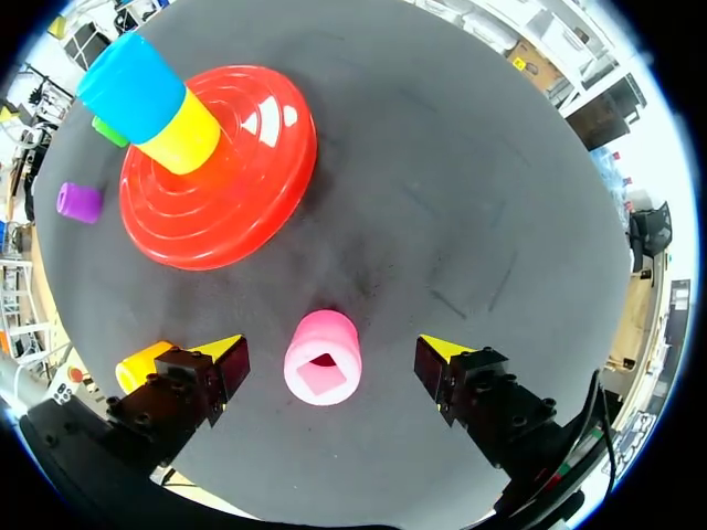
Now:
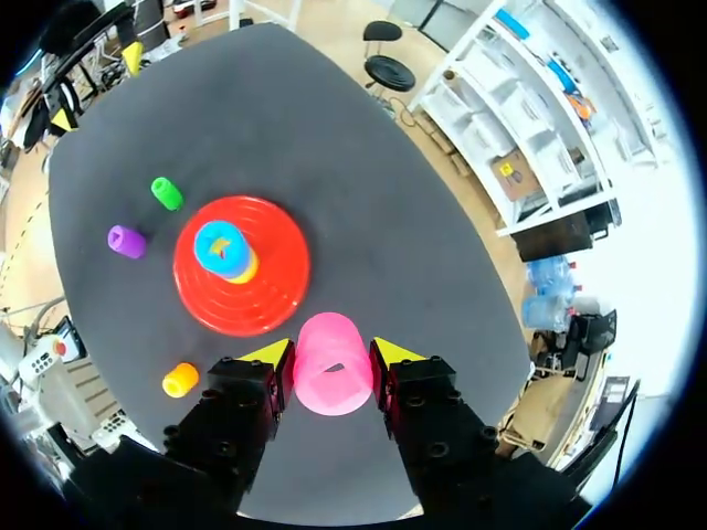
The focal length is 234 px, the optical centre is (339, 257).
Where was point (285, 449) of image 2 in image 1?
[349, 457]
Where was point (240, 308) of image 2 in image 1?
[199, 207]
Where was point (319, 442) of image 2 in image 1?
[407, 433]
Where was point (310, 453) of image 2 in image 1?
[394, 453]
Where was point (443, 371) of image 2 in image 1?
on the gripper
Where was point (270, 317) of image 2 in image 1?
[251, 203]
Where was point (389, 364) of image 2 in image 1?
on the gripper
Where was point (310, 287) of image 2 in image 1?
[322, 145]
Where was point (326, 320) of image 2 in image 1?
moved
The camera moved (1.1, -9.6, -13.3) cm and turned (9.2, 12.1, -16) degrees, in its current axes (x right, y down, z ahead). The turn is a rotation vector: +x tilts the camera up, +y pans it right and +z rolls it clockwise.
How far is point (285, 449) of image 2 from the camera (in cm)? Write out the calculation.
Match in image 1: (349, 457)
Lens distortion: too large to triangulate
Depth by eye ~ 23.8 cm
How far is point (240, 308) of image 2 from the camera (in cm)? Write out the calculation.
Match in image 1: (199, 207)
Lens distortion: too large to triangulate
Depth by eye ~ 24.2 cm
